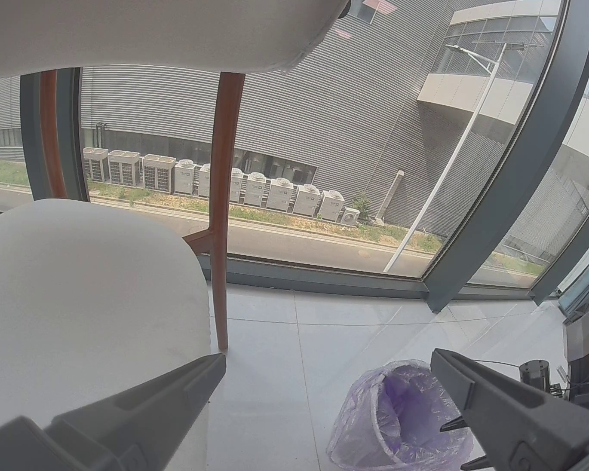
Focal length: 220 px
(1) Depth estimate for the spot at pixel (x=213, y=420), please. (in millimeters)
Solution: Approximately 402mm.
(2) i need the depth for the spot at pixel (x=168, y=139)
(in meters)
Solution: Roughly 0.569m.
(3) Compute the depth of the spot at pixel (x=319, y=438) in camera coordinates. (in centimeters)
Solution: I'd say 40.6cm.
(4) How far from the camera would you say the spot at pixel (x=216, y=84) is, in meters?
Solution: 0.504m from the camera.
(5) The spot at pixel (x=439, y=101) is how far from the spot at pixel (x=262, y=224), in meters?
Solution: My estimate is 0.699m.
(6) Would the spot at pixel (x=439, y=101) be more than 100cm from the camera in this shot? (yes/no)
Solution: No
